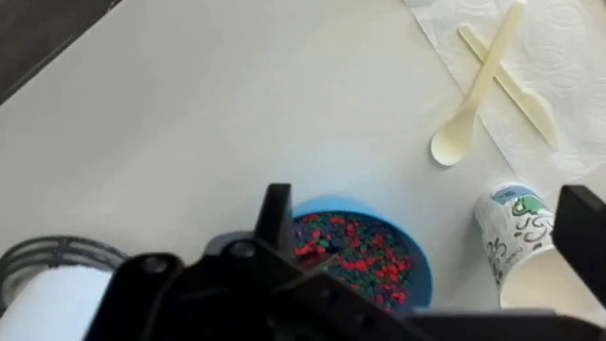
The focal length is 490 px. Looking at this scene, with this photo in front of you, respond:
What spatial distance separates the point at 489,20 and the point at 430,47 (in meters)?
0.049

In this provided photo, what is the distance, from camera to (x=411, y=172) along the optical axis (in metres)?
0.441

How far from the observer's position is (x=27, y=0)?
1.236 metres

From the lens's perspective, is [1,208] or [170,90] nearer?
[170,90]

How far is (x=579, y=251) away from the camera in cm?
14.1

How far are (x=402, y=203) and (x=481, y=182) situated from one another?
75 mm

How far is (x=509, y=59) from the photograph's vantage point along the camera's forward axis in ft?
1.277

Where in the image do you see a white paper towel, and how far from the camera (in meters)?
(560, 58), 0.387 meters

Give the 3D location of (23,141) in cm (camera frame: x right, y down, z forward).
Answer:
(-24.0, -2.5, 43.6)

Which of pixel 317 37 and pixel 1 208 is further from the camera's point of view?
pixel 1 208

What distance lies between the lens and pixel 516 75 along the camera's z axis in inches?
15.56

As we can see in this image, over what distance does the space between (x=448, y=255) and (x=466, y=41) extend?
0.213 meters

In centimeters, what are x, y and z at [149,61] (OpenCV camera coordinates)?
(-12.3, -8.7, 39.9)

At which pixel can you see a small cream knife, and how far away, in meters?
(520, 93), 0.402 meters

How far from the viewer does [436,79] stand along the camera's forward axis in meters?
0.400

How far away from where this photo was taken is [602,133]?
0.417 meters

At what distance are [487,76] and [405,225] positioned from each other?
0.159 m

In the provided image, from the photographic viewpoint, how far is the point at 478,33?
380mm

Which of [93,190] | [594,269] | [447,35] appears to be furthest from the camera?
[93,190]

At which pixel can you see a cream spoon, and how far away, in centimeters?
(479, 90), 40.2 centimeters
